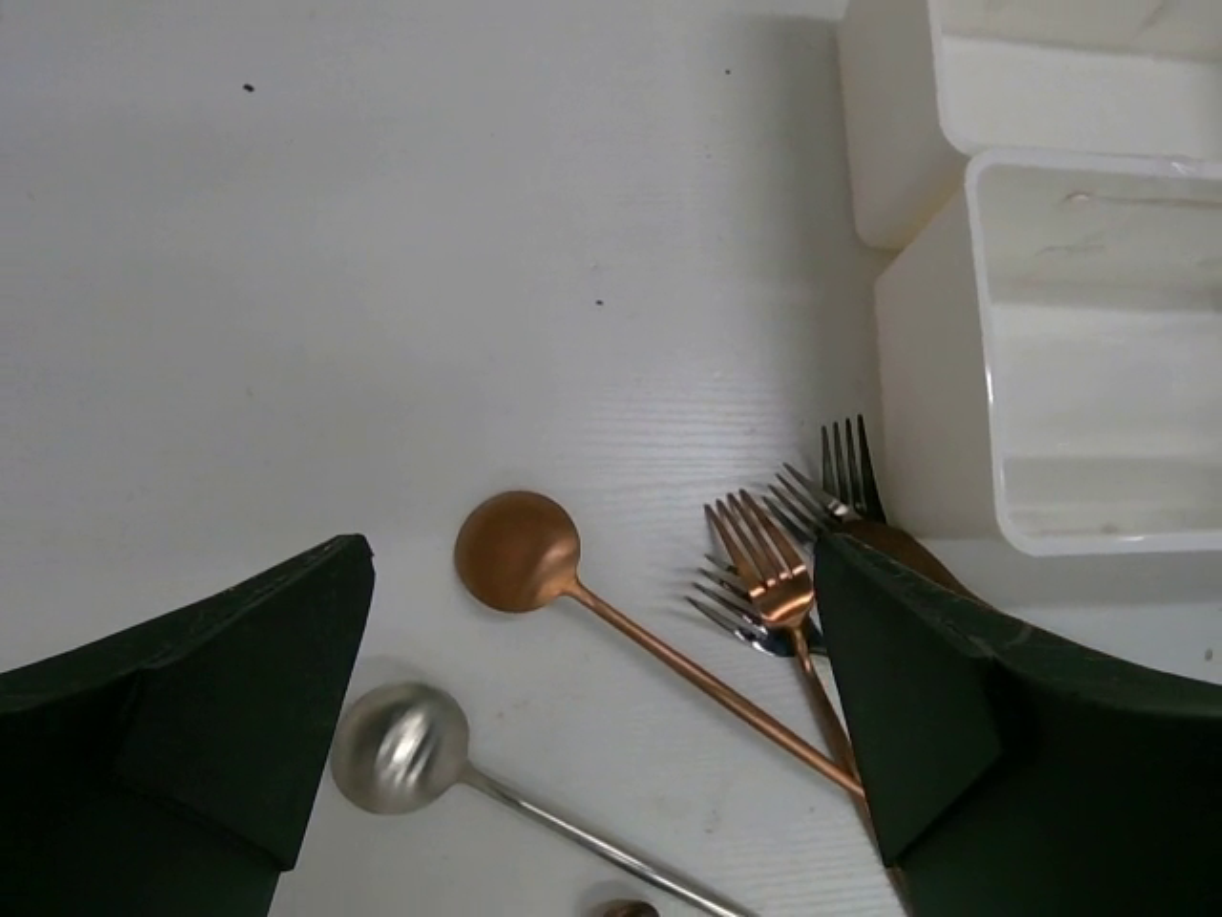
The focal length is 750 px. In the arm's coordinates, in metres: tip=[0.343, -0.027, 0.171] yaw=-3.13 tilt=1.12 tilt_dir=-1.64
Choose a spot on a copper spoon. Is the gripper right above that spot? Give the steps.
Copper spoon: pixel (520, 551)
Spot straight below the gripper: (545, 592)
Error right in the image ~ -0.010 m
Error up in the image ~ 0.015 m
Image right, in the arm's axes = (cos(yaw), sin(yaw)) = (cos(-3.13), sin(-3.13)) = (-1.000, -0.012)
Image up, in the arm's axes = (-sin(yaw), cos(yaw)) = (0.012, -1.000)
Move = error right * image right + error up * image up = -0.010 * (-1.000, -0.012) + 0.015 * (0.012, -1.000) = (0.010, -0.015) m
Goal = tip + move = (0.343, -0.027) + (0.010, -0.015) = (0.353, -0.042) m
Length of the move = sqrt(0.010**2 + (-0.015)**2) = 0.018 m
Lined up (within 0.02 m)? 0.018 < 0.02, so yes
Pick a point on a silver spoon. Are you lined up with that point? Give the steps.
Silver spoon: pixel (401, 746)
Spot straight below the gripper: (545, 592)
Error right in the image ~ -0.052 m
Error up in the image ~ -0.054 m
Image right, in the arm's axes = (cos(yaw), sin(yaw)) = (cos(-3.13), sin(-3.13)) = (-1.000, -0.012)
Image up, in the arm's axes = (-sin(yaw), cos(yaw)) = (0.012, -1.000)
Move = error right * image right + error up * image up = -0.052 * (-1.000, -0.012) + (-0.054) * (0.012, -1.000) = (0.051, 0.055) m
Goal = tip + move = (0.343, -0.027) + (0.051, 0.055) = (0.394, 0.028) m
Length of the move = sqrt(0.051**2 + 0.055**2) = 0.075 m
Lined up (within 0.02 m)? 0.075 >= 0.02, so no
